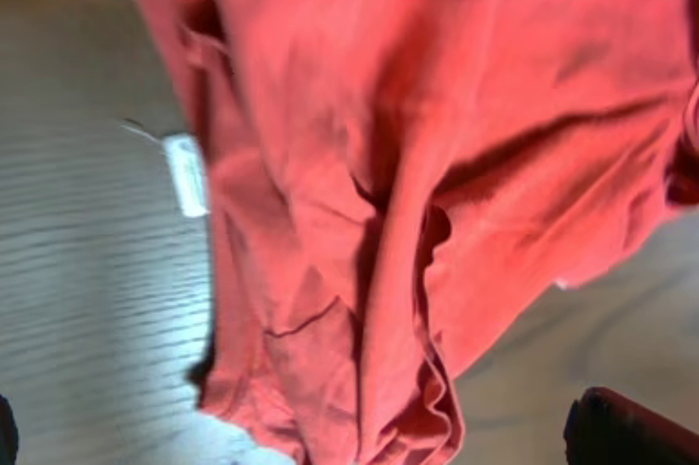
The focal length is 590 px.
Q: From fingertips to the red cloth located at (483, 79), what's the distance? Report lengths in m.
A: ~0.162 m
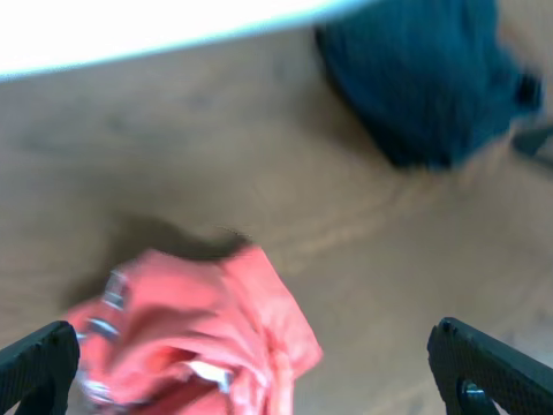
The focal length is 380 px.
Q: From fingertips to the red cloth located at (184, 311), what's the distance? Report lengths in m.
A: ~0.189 m
